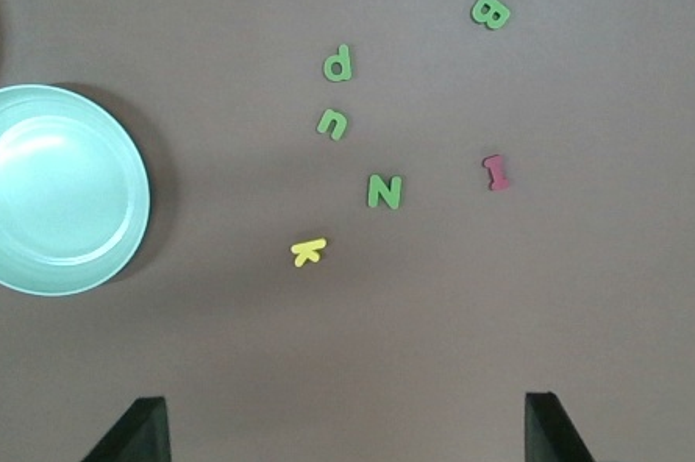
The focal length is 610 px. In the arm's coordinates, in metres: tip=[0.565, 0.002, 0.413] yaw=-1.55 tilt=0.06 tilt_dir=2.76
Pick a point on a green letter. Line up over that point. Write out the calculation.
Green letter: pixel (378, 189)
Going straight down, the gripper lands at: (381, 173)
Error right in the picture ~ -0.002 m
Error up in the picture ~ -0.015 m
Picture right, in the arm's axes = (cos(yaw), sin(yaw)) = (cos(-1.55), sin(-1.55)) = (0.021, -1.000)
Picture up, in the arm's axes = (-sin(yaw), cos(yaw)) = (1.000, 0.021)
Move = error right * picture right + error up * picture up = -0.002 * (0.021, -1.000) + (-0.015) * (1.000, 0.021) = (-0.015, 0.002) m
New position = tip + move = (0.565, 0.002) + (-0.015, 0.002) = (0.550, 0.004) m
Distance to move = sqrt((-0.015)**2 + 0.002**2) = 0.015 m
Lined up to begin with (within 0.02 m)? 0.015 < 0.02, so yes
